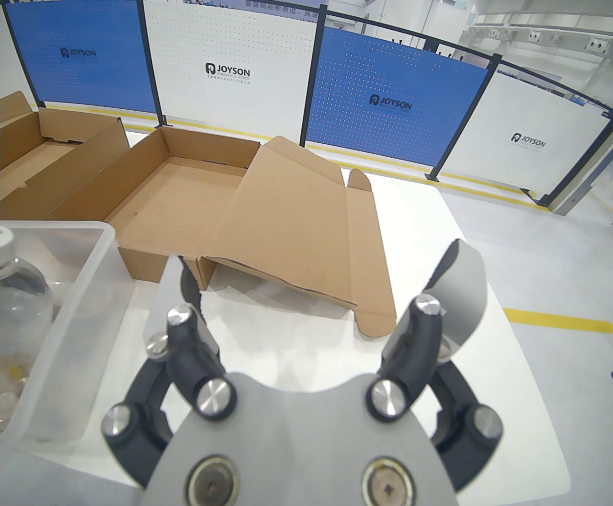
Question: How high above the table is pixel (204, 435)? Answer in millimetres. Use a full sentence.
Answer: Measured up from the table, pixel (204, 435) is at 209 mm.

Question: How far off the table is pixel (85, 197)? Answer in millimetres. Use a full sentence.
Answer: Measured up from the table, pixel (85, 197) is at 49 mm.

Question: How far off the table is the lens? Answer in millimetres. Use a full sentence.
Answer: The camera is 280 mm above the table.

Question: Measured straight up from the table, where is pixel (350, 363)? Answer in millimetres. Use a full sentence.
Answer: Relative to the table, the height of pixel (350, 363) is 0 mm.

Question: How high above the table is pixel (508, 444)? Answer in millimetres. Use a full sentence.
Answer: Relative to the table, the height of pixel (508, 444) is 0 mm.

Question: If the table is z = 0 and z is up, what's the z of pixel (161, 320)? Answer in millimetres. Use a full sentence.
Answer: Pixel (161, 320) is 192 mm above the table.

